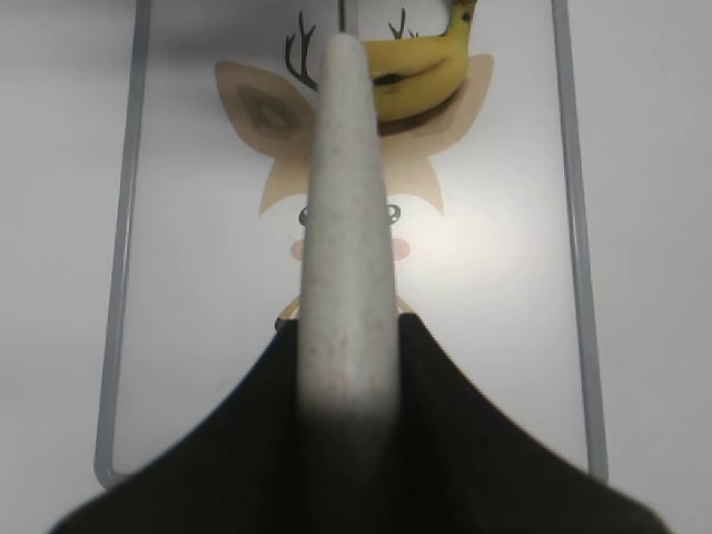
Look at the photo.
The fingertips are 13.1 centimeters off the table.
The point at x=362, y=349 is 16.8 centimeters above the table.
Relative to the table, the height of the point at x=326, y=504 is 16.6 centimeters.
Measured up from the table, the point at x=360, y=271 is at 16.6 centimeters.
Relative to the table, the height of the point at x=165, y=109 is 0.0 centimeters.
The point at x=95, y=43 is 0.0 centimeters above the table.
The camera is 25.4 centimeters above the table.
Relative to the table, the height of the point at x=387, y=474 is 16.6 centimeters.
